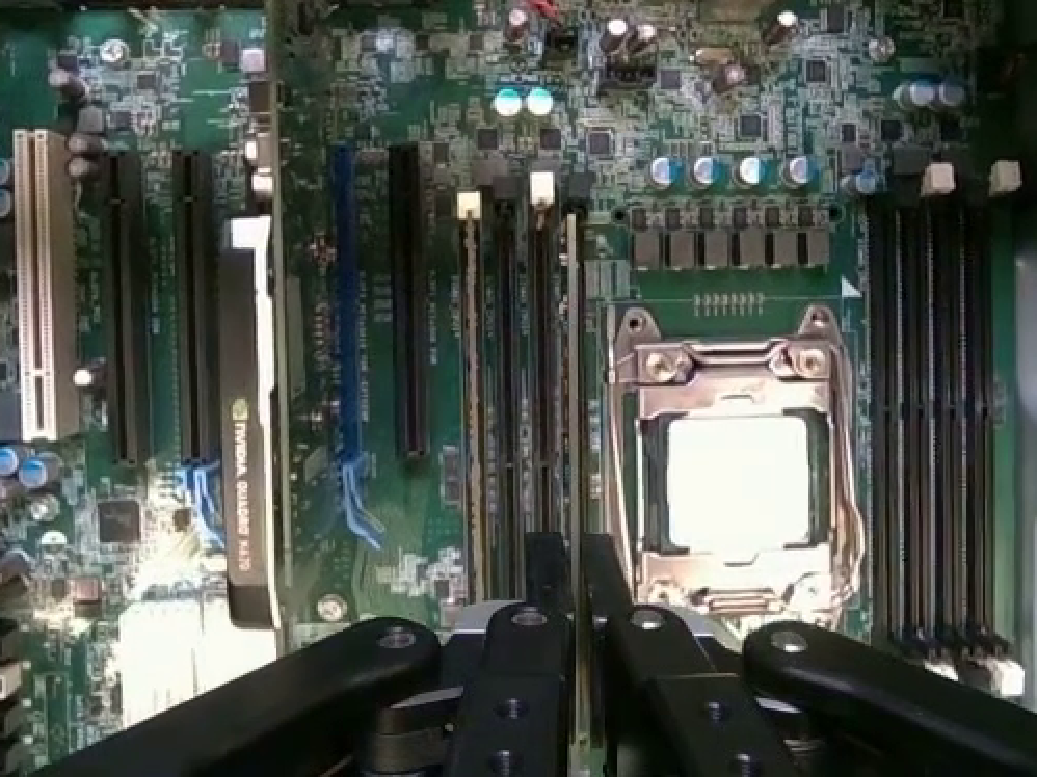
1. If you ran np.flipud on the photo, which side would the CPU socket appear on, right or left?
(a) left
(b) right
(b)
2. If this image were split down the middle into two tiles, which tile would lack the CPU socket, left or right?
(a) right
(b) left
(b)
